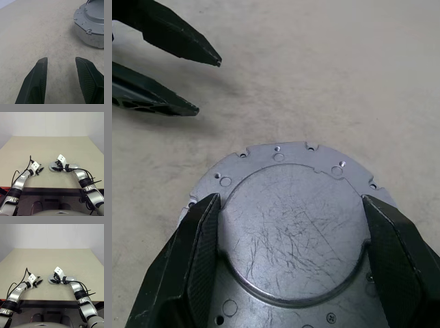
Find the distance between the point at (269,172) and the camera. Use cm. Answer: ~11.1 centimetres.
How much is the distance from the lid located at (294,229) to the point at (210,259)? Use cm. Answer: ~3.2 centimetres.
Estimate the camera's range to the lid located at (294,229). Use cm. Answer: ~9.8 centimetres.
how far between the point at (319,86) and the point at (267,307)
Use cm. Answer: ~12.5 centimetres.
Range to the point at (267,307)? Use cm. Answer: ~8.5 centimetres.
